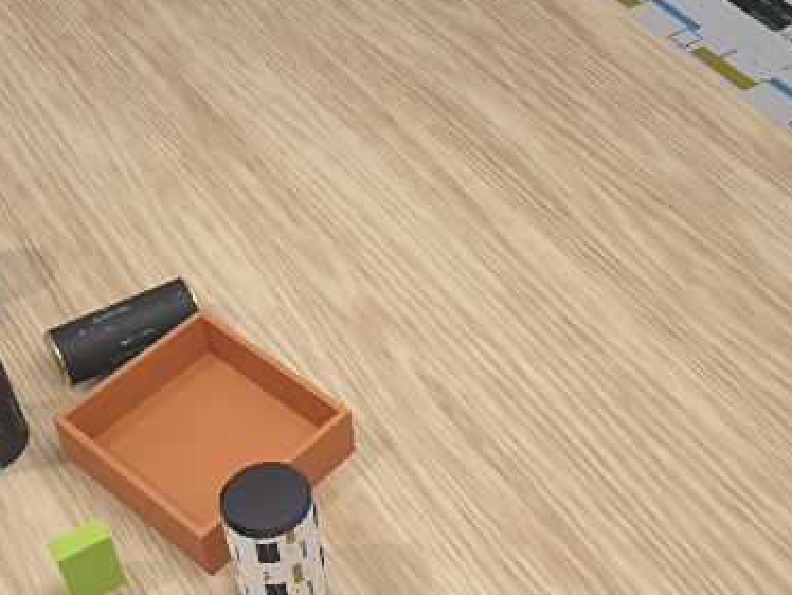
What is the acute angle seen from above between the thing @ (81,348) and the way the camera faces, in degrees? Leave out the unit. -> 64
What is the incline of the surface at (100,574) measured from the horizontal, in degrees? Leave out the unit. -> 90
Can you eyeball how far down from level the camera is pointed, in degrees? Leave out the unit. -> 45
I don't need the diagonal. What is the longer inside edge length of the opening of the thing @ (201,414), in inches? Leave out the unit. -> 6.6
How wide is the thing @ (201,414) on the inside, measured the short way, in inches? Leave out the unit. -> 5.8
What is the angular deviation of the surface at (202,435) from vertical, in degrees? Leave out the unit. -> 90
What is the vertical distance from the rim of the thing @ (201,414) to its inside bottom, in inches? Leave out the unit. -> 1.8
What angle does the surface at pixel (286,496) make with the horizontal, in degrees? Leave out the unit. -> 0
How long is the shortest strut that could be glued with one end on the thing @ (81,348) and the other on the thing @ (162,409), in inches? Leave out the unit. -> 0.3
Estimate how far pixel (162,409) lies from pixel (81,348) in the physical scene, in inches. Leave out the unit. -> 3.4
